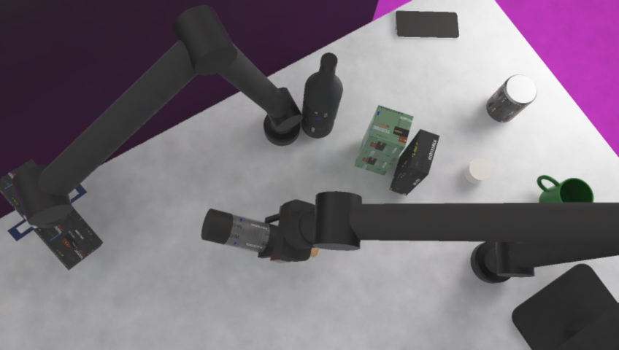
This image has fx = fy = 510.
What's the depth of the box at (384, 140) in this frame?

97.0 cm

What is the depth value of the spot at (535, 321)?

108.3 cm

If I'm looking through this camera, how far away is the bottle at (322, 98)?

98.3 cm

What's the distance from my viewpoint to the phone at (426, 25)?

126.4 cm

